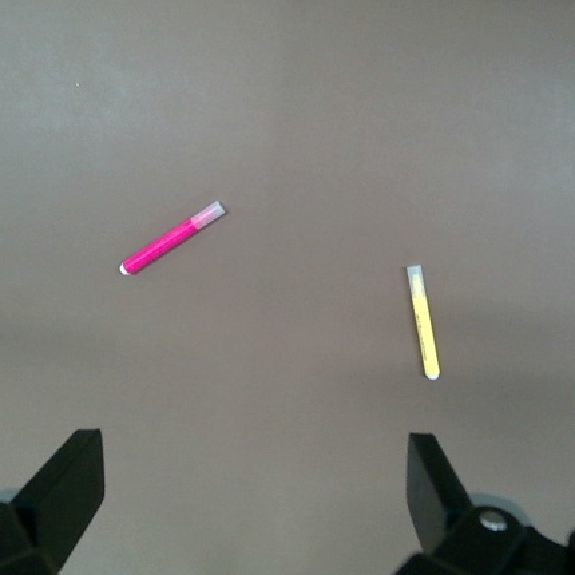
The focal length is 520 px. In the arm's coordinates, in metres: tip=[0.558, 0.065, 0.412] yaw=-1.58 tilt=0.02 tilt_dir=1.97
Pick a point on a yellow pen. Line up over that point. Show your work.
Yellow pen: pixel (415, 273)
Going straight down, the gripper lands at: (289, 263)
Error right in the picture ≈ 0.139 m
Error up in the picture ≈ -0.013 m
Picture right, in the arm's axes = (cos(yaw), sin(yaw)) = (cos(-1.58), sin(-1.58)) = (-0.009, -1.000)
Picture up, in the arm's axes = (-sin(yaw), cos(yaw)) = (1.000, -0.009)
Move = error right * picture right + error up * picture up = 0.139 * (-0.009, -1.000) + (-0.013) * (1.000, -0.009) = (-0.014, -0.139) m
Goal = tip + move = (0.558, 0.065) + (-0.014, -0.139) = (0.544, -0.074) m
Length of the move = sqrt((-0.014)^2 + (-0.139)^2) = 0.140 m
Lined up already (within 0.02 m)? 0.140 >= 0.02, so no
